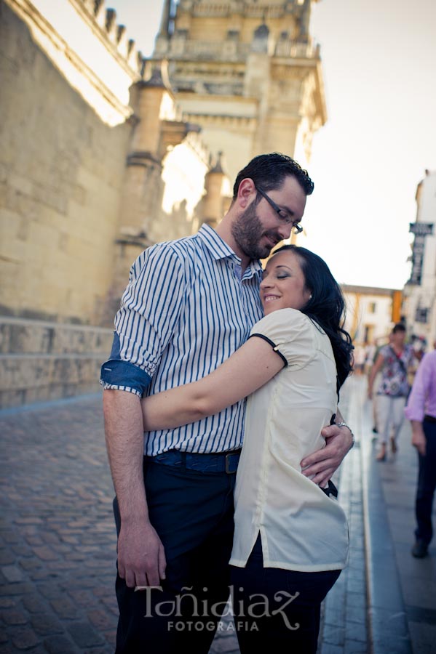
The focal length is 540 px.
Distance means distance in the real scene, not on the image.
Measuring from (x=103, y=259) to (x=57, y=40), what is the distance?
5.27 m

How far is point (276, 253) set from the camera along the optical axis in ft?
7.14

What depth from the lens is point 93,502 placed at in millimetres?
5270

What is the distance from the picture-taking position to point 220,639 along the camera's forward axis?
3352mm

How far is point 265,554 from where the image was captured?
1734mm

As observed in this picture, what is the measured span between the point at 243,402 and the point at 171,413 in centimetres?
31

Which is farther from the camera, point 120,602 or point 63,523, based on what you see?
point 63,523

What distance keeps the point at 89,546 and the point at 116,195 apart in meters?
11.9

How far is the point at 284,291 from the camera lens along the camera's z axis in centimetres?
206

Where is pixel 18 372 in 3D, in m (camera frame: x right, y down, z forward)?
(-3.31, 0.76, 9.02)

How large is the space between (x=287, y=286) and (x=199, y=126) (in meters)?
15.6

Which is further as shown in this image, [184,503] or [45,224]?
[45,224]

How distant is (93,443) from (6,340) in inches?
94.2

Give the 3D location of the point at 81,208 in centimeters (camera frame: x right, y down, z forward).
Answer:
(-327, -284, 1304)

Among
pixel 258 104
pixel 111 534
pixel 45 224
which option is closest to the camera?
pixel 111 534

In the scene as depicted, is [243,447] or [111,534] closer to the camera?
[243,447]

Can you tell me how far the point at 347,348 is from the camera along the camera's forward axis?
2.13 m

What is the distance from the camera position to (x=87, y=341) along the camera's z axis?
39.0 feet

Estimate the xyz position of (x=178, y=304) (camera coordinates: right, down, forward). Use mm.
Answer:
(-135, -76, 1860)

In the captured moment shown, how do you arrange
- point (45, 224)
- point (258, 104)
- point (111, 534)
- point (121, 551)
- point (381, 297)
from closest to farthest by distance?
point (121, 551), point (111, 534), point (45, 224), point (258, 104), point (381, 297)

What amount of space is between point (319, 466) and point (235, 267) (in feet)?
2.69

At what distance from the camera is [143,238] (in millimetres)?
14953

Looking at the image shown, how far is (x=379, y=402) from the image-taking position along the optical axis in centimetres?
903
